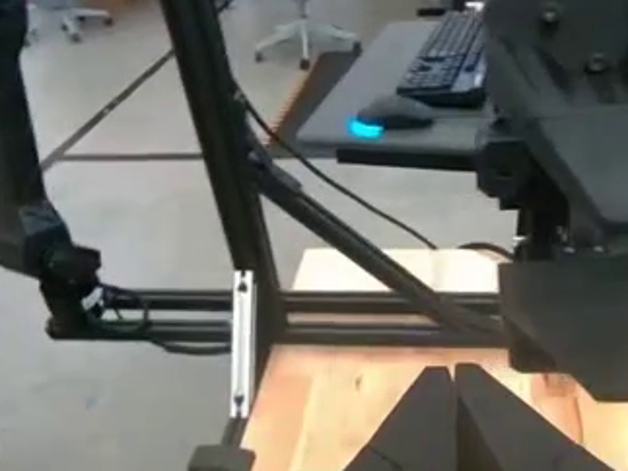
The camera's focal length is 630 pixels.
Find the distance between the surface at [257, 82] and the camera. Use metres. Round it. 3.8 m
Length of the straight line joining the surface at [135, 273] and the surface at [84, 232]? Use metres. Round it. 0.4 m
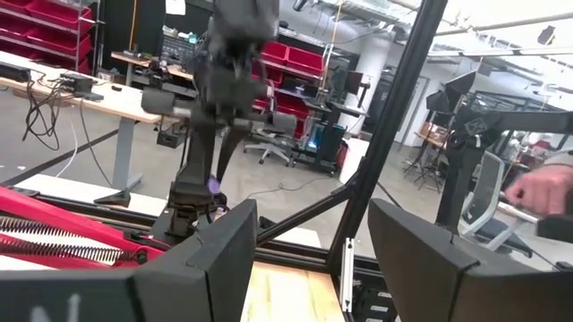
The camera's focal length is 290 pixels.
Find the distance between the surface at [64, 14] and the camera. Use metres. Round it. 3.6 m
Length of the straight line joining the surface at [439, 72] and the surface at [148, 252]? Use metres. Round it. 5.5 m
